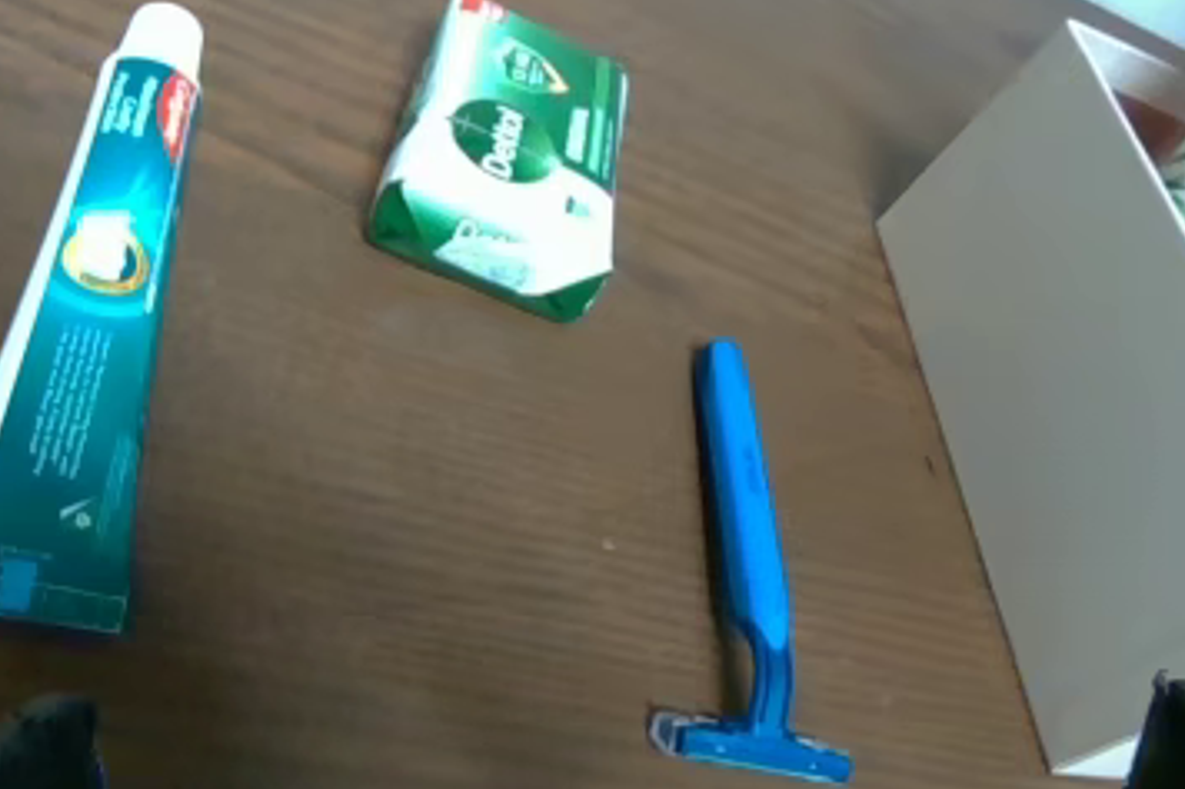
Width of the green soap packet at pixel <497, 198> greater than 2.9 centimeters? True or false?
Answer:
true
